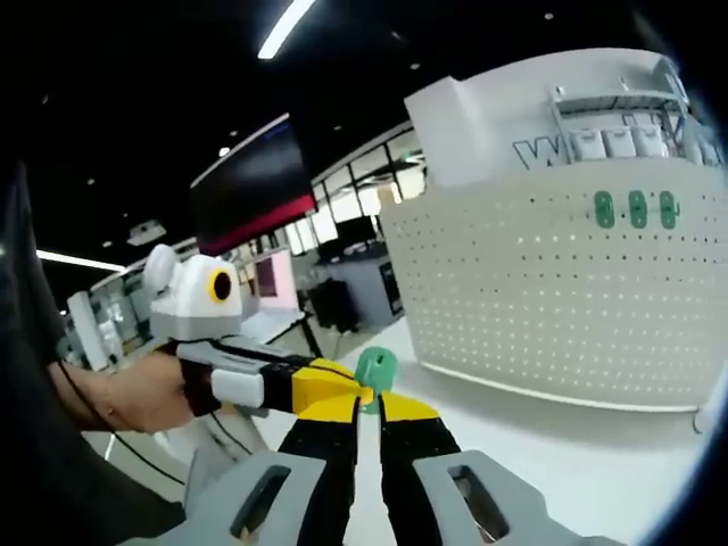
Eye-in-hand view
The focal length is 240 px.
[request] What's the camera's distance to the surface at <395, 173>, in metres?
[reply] roughly 3.805 metres
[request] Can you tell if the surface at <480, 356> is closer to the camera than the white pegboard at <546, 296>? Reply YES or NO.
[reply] NO
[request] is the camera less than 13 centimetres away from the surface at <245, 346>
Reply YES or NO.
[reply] NO
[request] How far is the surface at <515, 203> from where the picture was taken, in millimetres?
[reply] roughly 264 millimetres
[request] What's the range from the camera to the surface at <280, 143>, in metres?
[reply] roughly 0.612 metres
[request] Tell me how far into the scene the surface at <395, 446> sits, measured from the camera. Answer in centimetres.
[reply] roughly 6.7 centimetres
